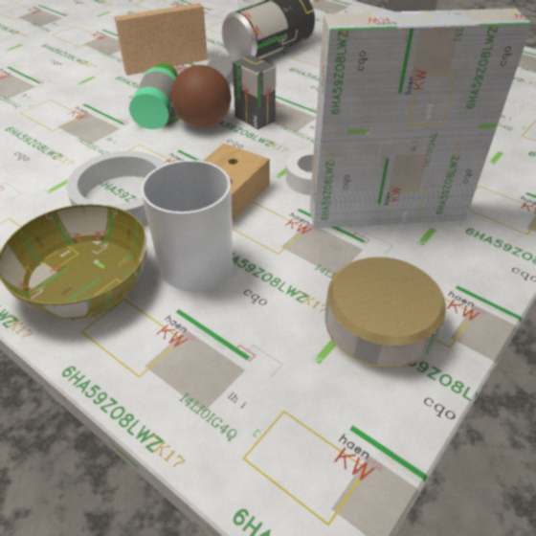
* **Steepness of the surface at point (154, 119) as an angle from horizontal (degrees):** 90°
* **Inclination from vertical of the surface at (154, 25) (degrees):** 0°
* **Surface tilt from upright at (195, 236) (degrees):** 1°
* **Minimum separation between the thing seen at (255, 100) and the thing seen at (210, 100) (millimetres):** 5 mm
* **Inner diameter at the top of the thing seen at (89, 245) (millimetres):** 111 mm
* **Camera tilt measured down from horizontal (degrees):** 45°
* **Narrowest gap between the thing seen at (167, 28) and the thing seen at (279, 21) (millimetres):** 22 mm
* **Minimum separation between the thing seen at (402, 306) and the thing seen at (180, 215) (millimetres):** 86 mm
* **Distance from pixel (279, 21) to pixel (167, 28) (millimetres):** 145 mm
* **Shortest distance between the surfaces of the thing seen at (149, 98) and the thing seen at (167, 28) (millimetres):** 55 mm
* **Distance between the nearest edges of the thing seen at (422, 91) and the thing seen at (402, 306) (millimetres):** 72 mm
